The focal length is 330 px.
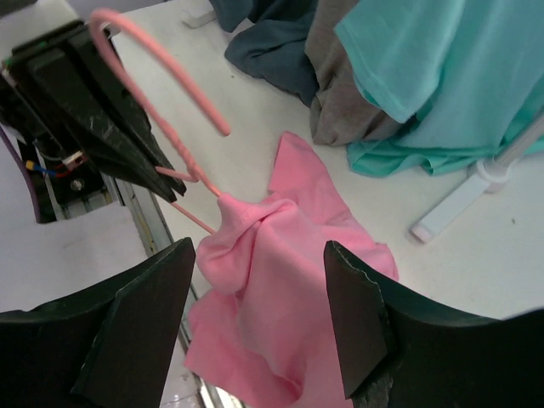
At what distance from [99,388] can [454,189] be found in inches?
22.56

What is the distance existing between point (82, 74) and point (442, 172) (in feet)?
1.688

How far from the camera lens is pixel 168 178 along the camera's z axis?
0.255 meters

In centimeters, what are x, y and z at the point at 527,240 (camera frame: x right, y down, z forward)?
(39.1, 4.9, 50.4)

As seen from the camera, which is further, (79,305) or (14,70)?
(14,70)

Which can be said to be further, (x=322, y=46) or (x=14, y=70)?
(x=322, y=46)

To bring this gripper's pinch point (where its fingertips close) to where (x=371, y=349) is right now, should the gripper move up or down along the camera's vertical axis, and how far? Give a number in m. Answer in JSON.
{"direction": "down", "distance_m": 0.018}

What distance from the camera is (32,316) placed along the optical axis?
6.0 cm

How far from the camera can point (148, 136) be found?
0.246 m

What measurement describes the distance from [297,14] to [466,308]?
0.533 metres

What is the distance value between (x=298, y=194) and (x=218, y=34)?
39.1 centimetres

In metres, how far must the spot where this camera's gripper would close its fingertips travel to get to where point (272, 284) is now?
0.063

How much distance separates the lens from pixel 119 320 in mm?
77

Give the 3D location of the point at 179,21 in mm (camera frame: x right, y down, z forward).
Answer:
(-187, -378, 666)

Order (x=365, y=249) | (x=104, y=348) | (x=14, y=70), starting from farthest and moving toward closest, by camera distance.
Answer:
1. (x=365, y=249)
2. (x=14, y=70)
3. (x=104, y=348)

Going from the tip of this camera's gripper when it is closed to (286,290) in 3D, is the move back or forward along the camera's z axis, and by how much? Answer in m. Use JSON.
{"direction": "forward", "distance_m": 0.055}

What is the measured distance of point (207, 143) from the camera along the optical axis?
0.547 m

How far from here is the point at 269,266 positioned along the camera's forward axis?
195 mm

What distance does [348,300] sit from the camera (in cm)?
10.5

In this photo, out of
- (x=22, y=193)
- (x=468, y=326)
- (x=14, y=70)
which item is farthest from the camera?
(x=22, y=193)

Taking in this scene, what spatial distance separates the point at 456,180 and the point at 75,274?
59.1 centimetres

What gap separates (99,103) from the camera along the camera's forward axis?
9.18 inches

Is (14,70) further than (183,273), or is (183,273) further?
(14,70)

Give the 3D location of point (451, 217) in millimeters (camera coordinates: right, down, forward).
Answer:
(266, 12, 490)

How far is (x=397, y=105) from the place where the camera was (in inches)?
13.92

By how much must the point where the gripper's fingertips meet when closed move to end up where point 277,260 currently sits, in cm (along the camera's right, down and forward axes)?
(0.9, 1.3, 4.0)
